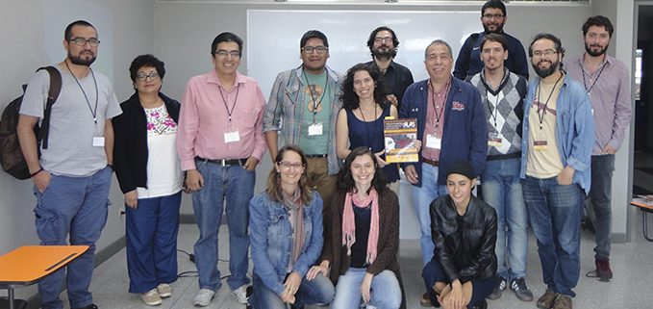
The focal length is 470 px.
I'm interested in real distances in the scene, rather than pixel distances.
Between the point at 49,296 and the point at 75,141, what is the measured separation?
3.28ft

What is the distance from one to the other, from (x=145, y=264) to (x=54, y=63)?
5.34ft

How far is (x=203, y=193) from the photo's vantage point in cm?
324

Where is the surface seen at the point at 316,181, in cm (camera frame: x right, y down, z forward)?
(-7, 19, 327)

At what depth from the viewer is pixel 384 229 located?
2.89 metres

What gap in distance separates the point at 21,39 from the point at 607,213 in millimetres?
4515

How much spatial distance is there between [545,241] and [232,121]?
2.28 m

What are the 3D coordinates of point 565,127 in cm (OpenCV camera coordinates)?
(152, -17, 300)

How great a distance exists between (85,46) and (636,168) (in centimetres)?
949

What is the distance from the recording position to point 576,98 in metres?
2.98

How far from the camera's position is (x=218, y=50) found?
3.17 m

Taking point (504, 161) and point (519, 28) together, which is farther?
point (519, 28)

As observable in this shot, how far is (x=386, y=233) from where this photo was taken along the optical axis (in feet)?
9.49

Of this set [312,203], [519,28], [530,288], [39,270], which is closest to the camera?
[39,270]

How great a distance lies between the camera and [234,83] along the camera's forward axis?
330 centimetres

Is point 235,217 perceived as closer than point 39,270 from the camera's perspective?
No

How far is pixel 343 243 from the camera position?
290cm

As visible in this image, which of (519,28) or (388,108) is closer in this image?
(388,108)

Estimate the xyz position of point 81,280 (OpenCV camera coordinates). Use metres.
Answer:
(-1.61, 0.83, 3.11)

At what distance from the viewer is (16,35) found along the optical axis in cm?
306

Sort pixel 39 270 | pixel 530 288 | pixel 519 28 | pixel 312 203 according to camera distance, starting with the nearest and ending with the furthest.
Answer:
1. pixel 39 270
2. pixel 312 203
3. pixel 530 288
4. pixel 519 28

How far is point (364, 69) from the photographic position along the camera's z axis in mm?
3133

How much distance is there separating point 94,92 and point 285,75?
4.11 feet
